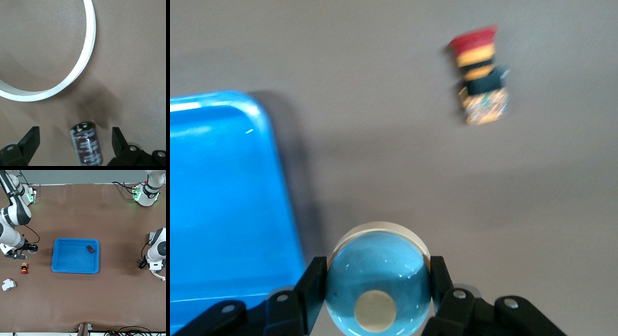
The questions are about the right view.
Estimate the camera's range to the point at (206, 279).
roughly 0.329 meters

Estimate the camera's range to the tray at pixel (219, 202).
roughly 0.303 meters

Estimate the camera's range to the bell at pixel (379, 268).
roughly 0.131 meters

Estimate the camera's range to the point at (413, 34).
roughly 0.254 meters

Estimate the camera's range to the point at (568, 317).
roughly 0.324 meters

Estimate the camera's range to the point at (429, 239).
roughly 0.306 meters

